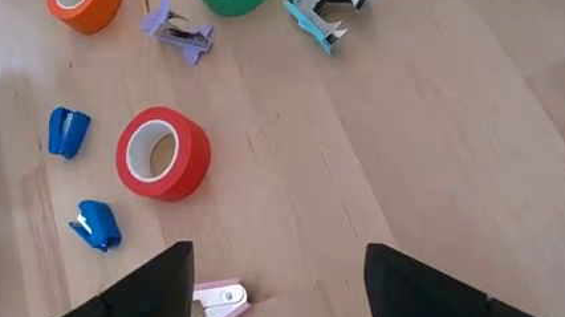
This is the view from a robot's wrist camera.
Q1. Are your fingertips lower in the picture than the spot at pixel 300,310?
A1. No.

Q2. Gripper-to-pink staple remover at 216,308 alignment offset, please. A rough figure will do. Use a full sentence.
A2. Aiming the tool tip at the pink staple remover at 216,308 without moving forward requires 3 centimeters to the left and 10 centimeters down.

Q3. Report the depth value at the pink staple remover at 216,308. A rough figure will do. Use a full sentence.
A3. As far as I can tell, the pink staple remover at 216,308 is 26 centimeters from the camera.

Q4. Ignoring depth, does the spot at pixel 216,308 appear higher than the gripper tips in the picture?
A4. No.

